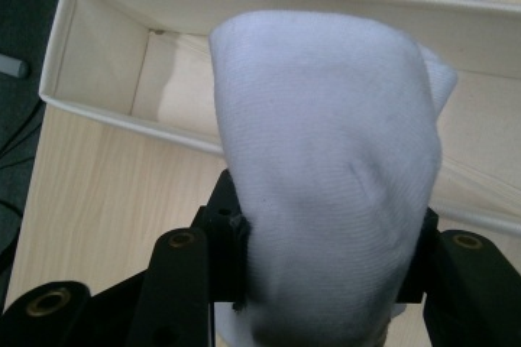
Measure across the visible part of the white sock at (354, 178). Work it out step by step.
Actual size ≈ 5.0 cm
Opposite edges: (233, 178), (434, 178)
Size in the image = 434 − 233 = 201 px
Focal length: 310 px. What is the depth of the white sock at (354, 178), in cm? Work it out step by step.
Depth = focal length × actual size ÷ size in the image = 310 × 5.0 ÷ 201 = 7.7 cm
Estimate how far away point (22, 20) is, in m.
1.310
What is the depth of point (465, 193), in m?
0.235
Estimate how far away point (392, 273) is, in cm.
7.5
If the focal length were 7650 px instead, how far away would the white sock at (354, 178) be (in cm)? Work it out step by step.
Depth = focal length × actual size ÷ size in the image = 7650 × 5.0 ÷ 201 = 190.3 cm
